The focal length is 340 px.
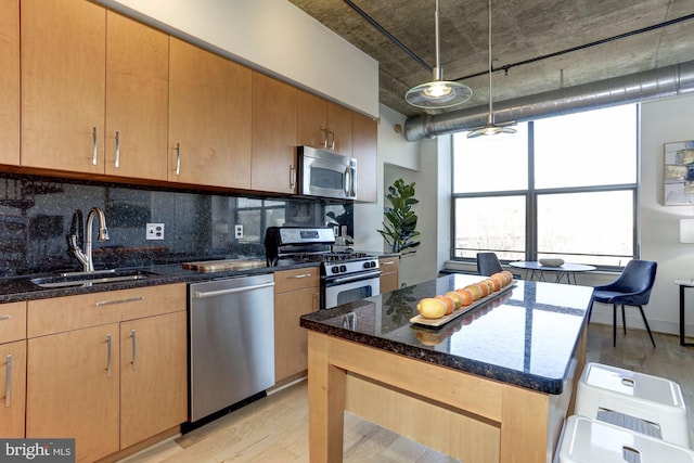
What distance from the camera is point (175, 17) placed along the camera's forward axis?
6.57ft

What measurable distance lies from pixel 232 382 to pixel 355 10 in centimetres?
289

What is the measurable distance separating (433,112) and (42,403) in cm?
488

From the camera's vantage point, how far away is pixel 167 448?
1.88m

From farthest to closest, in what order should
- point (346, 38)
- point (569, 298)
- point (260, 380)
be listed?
point (346, 38) → point (260, 380) → point (569, 298)

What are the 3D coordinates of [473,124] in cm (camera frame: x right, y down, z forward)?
(163, -139, 443)

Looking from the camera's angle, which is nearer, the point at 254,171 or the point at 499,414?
the point at 499,414

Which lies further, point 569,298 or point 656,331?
point 656,331

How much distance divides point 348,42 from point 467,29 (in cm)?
107

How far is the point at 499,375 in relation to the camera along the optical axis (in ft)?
2.61

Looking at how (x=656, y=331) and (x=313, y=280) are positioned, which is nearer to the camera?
(x=313, y=280)

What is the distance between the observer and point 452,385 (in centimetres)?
89

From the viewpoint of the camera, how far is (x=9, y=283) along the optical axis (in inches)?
63.0

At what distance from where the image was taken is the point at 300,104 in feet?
9.43

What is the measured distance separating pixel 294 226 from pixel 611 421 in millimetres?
2682

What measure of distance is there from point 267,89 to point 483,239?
4.19 m

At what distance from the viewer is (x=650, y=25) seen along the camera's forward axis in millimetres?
2920

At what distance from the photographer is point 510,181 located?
17.2ft

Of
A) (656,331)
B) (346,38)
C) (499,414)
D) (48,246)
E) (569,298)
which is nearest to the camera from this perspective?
(499,414)

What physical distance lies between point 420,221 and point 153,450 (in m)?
4.57

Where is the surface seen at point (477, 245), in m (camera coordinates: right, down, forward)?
(2.12, 0.23, 5.55)

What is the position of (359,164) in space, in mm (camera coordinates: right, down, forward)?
(130, -701, 3568)

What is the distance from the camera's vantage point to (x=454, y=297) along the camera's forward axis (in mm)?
1211
